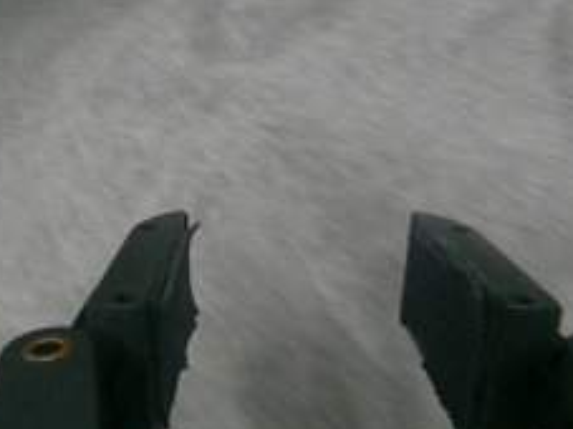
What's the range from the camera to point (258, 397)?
12.1 centimetres.
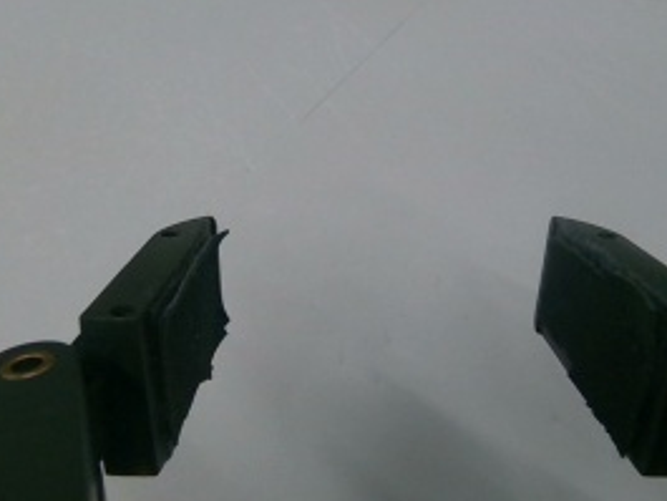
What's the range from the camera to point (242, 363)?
14.1 centimetres.
